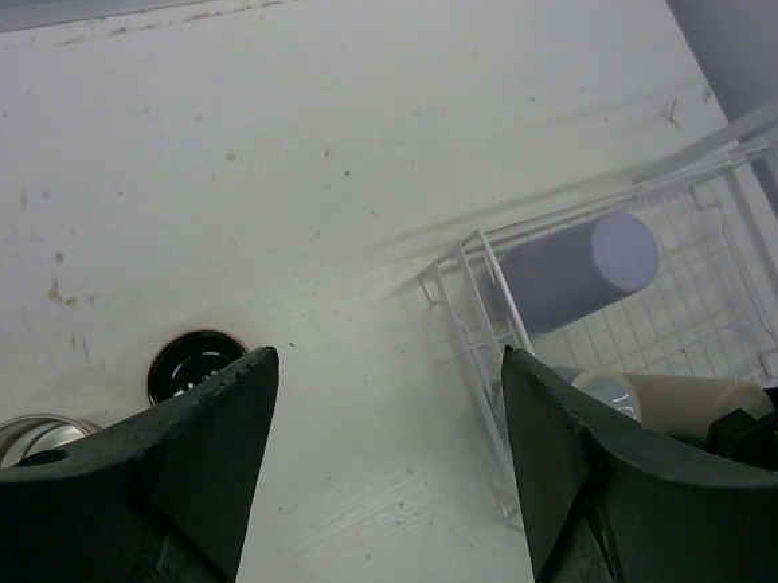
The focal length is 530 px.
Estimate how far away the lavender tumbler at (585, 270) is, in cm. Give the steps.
Actual size ≈ 6.6 cm
Endpoints: (568, 228), (600, 308)
Apparent size = √((600 − 568)² + (308 − 228)²) = 86 px
Distance from the camera = focal length × actual size / apparent size = 530 × 6.6 / 86 = 40.7 cm
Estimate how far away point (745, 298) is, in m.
0.647
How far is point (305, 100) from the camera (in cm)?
51.6
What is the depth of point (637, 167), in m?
0.636
